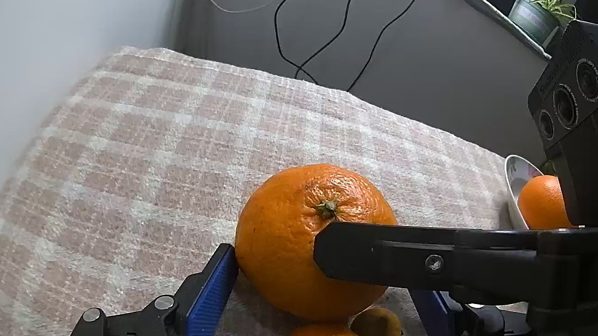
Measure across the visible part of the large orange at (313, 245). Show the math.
Physical size: about 6.3 cm
Opposite edges: (302, 317), (326, 164)
Apparent size = sqrt((326 - 302)^2 + (317 - 164)^2) = 155 px
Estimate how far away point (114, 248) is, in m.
0.101
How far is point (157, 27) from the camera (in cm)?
30.5
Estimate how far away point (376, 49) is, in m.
0.488
